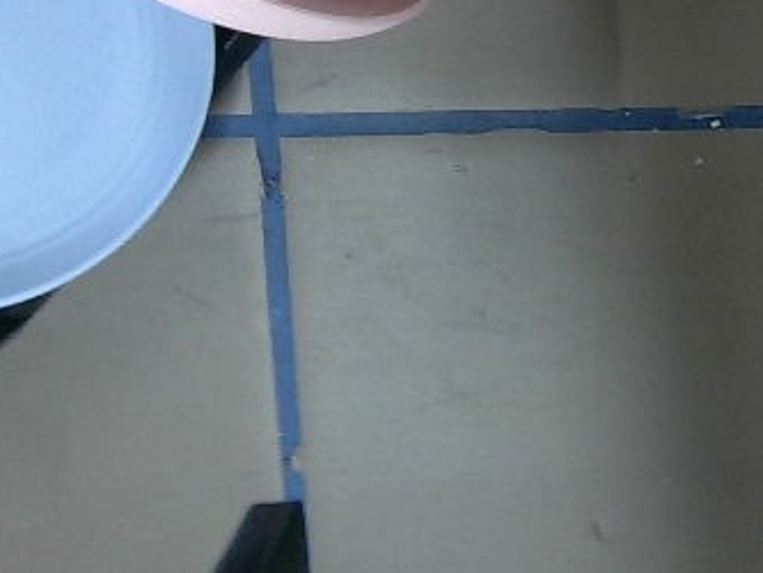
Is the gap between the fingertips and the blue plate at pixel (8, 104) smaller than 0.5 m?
yes

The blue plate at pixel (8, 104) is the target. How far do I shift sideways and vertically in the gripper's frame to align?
0.225 m to the left / 0.042 m up

